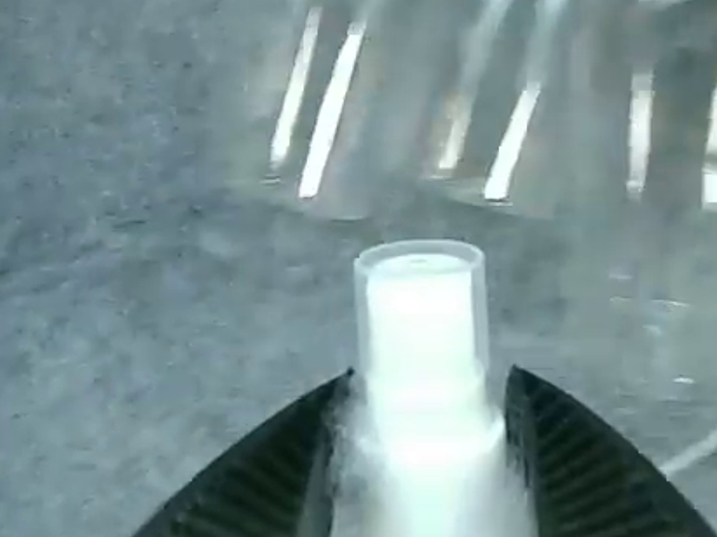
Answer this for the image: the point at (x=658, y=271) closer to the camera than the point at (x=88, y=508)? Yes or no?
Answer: Yes.
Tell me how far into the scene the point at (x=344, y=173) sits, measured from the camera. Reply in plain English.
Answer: 8.3 in from the camera.
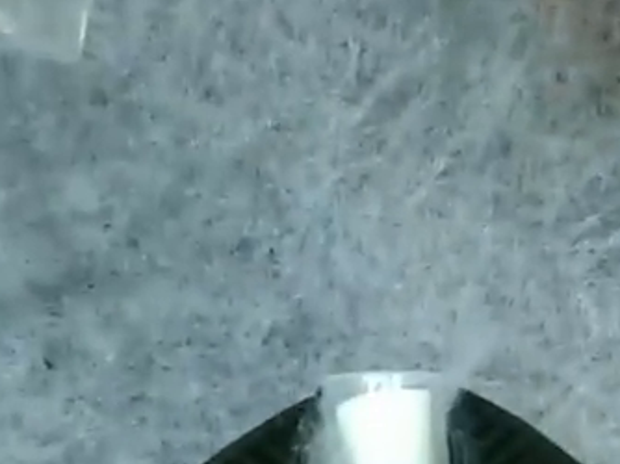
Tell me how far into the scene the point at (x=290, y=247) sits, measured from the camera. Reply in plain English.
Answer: 5.8 in from the camera.
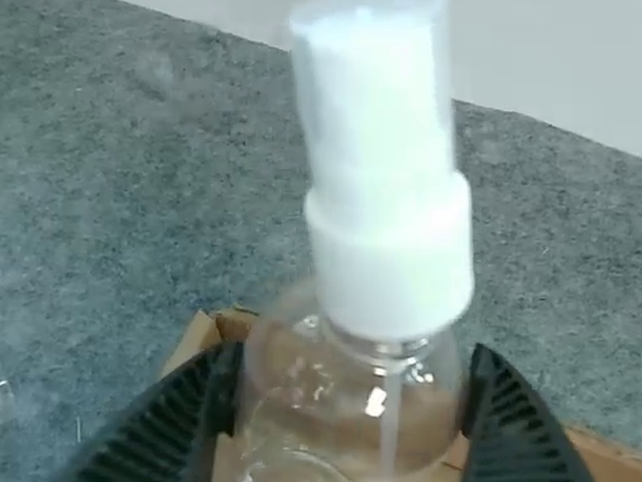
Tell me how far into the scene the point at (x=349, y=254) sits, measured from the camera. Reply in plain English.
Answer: 3.6 in from the camera.
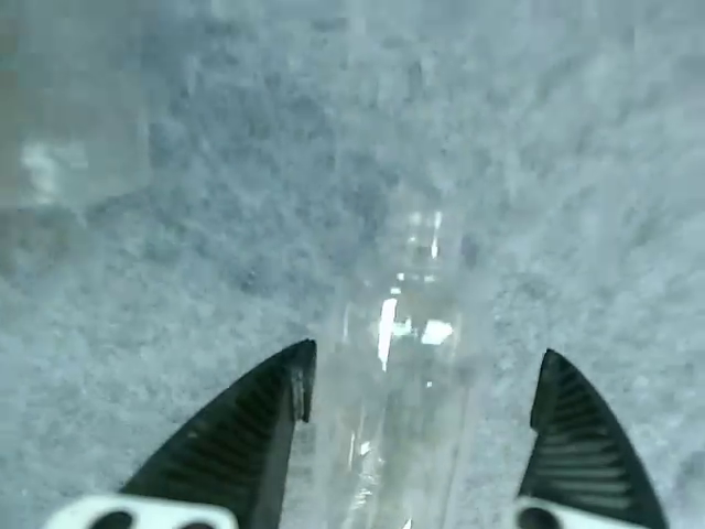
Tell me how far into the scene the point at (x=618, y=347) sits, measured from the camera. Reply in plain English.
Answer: 5.9 in from the camera.
